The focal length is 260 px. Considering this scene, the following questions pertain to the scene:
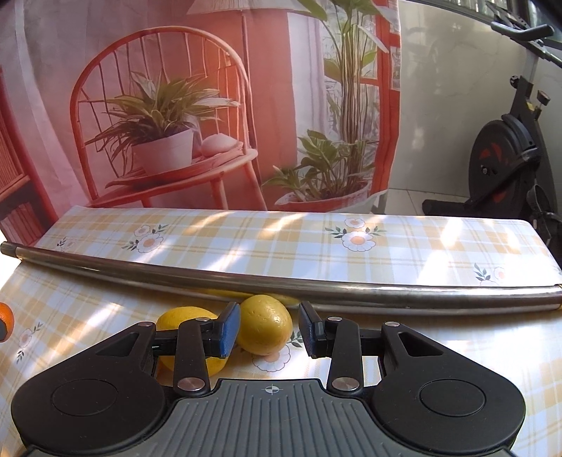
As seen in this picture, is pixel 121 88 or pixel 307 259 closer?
pixel 307 259

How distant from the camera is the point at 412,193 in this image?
1.217m

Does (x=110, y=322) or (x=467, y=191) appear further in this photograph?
(x=467, y=191)

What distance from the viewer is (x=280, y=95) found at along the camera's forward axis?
22.10 inches

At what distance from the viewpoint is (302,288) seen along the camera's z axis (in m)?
0.217

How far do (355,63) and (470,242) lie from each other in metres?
0.566

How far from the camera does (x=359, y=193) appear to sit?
0.832 m

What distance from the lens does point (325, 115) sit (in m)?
0.637

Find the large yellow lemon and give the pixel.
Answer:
[186,316]

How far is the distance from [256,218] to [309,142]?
1.378 ft

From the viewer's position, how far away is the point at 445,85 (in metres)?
0.825

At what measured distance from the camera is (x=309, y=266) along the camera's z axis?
0.272 metres

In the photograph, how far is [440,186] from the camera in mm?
1149

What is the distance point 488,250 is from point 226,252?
337 millimetres

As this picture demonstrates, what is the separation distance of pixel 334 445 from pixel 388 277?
234mm

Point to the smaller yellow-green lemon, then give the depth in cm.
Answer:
[264,329], 18.2 cm

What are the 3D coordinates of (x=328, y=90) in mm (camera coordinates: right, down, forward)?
(154, -407, 589)

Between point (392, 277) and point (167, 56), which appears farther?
point (167, 56)

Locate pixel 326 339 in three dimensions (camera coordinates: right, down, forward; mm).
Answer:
(22, 36, 94)
